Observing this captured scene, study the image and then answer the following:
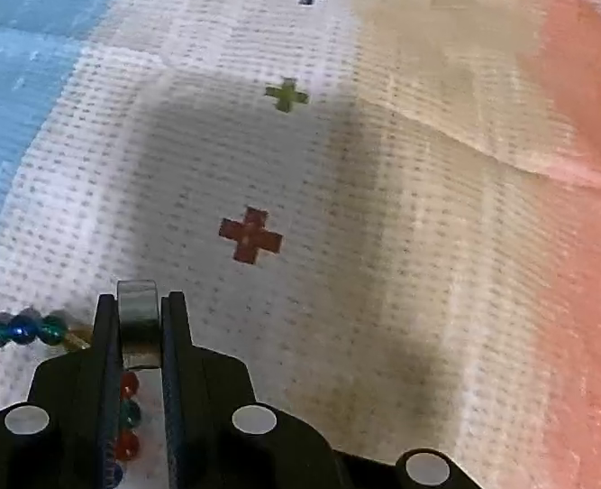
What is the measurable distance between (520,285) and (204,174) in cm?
11.8

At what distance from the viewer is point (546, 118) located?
0.22 metres

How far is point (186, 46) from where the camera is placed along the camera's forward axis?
0.674 ft

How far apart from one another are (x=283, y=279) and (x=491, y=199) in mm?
85

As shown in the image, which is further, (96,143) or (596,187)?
(596,187)

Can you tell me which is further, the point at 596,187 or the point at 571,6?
the point at 571,6

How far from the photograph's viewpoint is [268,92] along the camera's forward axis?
0.658 feet

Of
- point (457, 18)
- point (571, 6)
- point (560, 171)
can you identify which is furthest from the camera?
point (571, 6)

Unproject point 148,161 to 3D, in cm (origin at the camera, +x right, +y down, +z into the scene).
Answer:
(-5.1, -2.8, 18.2)

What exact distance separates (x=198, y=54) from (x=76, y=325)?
0.373 ft

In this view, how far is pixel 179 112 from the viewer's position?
0.19 meters

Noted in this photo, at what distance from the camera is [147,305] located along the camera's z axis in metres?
0.11

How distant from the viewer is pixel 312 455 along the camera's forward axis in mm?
76

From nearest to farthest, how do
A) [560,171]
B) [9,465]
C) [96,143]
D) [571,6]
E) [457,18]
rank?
[9,465], [96,143], [560,171], [457,18], [571,6]

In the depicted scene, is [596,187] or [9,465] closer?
[9,465]

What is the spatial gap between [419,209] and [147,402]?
4.29 inches

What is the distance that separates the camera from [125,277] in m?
0.17

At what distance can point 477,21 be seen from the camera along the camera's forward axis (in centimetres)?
24.5

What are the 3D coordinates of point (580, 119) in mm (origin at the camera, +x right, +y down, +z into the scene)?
(132, -51, 227)

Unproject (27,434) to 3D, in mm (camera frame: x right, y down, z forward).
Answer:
(-36, 28, 67)

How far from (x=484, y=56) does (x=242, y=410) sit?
208 mm

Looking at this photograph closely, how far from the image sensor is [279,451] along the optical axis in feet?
0.25

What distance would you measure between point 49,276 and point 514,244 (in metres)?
0.16
